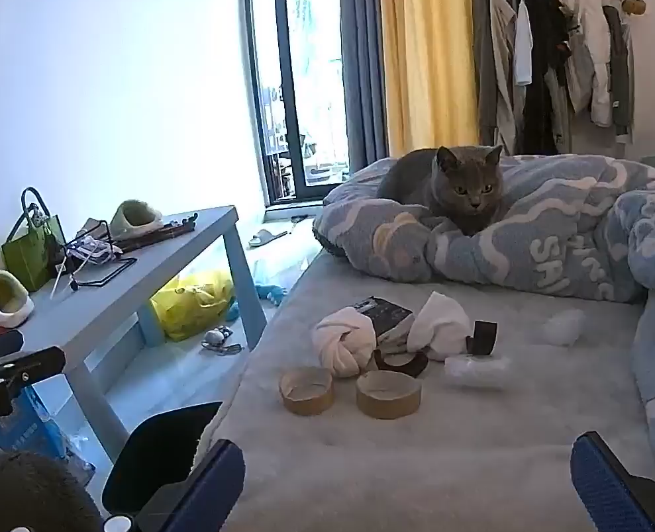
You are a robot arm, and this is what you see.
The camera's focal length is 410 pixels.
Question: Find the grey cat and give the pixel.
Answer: (453, 185)

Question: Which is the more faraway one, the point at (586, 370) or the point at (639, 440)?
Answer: The point at (586, 370).

